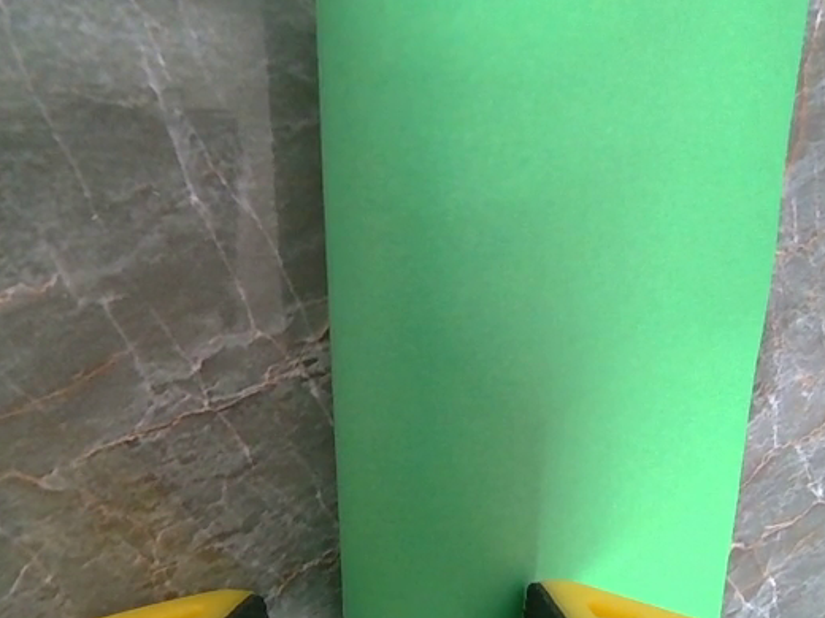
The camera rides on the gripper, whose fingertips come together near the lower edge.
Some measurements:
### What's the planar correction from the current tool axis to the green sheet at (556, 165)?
23 mm right / 61 mm up

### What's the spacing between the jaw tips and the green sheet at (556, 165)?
Roughly 68 mm

